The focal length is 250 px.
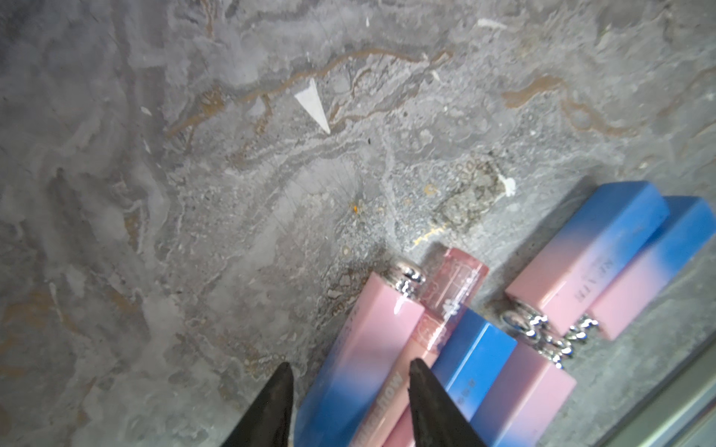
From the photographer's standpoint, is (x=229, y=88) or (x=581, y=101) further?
(x=581, y=101)

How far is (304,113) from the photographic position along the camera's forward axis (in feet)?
0.324

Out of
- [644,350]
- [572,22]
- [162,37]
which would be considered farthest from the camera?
[644,350]

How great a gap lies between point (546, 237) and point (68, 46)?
0.667ft

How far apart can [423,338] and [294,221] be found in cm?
6.8

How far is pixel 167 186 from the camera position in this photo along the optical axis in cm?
9.4

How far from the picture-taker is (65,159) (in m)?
0.088

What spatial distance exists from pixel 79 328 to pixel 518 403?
0.581 feet

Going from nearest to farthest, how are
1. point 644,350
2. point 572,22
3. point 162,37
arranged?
point 162,37 < point 572,22 < point 644,350

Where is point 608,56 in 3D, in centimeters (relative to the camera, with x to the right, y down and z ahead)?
(11.8, -7.4, 11.5)

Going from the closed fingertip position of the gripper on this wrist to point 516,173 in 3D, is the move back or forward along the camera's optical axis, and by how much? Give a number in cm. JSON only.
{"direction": "forward", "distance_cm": 1.9}

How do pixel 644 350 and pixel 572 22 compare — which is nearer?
pixel 572 22

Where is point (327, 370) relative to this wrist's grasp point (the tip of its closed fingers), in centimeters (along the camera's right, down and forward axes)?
(-0.9, 0.1, 0.1)

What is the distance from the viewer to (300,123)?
0.099 metres

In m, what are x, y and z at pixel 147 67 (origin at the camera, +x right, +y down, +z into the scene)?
(-0.073, -0.054, 0.089)

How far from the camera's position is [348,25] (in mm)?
98

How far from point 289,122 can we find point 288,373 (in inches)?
3.40

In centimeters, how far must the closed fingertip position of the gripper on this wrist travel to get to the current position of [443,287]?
4.7

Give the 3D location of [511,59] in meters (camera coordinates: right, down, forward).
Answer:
(0.070, -0.069, 0.109)

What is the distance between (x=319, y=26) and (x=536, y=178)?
4.43 inches

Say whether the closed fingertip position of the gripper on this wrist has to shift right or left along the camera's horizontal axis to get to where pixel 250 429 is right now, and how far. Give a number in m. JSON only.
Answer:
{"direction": "left", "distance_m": 0.026}

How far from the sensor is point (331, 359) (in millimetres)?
98

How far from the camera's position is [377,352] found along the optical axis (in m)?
0.093

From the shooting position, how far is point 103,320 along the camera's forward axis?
95 mm

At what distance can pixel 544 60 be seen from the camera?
111 mm

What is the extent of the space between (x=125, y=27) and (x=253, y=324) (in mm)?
111

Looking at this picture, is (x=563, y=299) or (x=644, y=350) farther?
(x=644, y=350)
